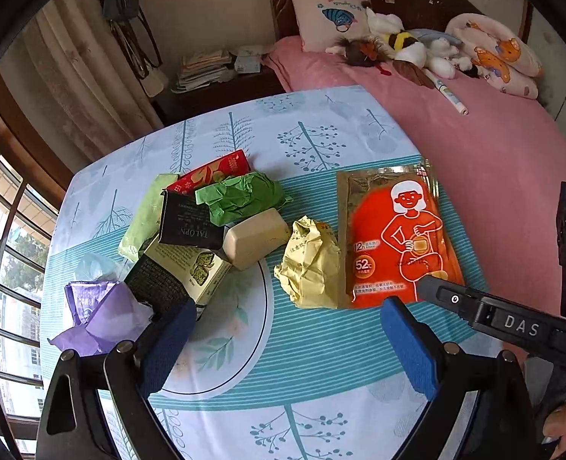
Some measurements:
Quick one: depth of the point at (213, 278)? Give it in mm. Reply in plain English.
In camera coordinates, the point at (213, 278) has a depth of 179 mm.
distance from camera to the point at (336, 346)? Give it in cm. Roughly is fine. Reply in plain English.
In this image, the depth of the point at (336, 346) is roughly 17 cm.
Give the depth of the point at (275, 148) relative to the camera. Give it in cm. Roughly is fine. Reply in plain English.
Relative to the camera, the point at (275, 148) sits at a depth of 29 cm.
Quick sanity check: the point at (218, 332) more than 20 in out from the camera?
No
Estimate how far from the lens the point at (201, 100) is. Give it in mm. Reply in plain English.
The point at (201, 100) lies at roughly 802 mm from the camera.
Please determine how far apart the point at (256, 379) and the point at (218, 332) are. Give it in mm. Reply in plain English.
distance from the point at (256, 379) to the point at (218, 332) is roughly 55 mm
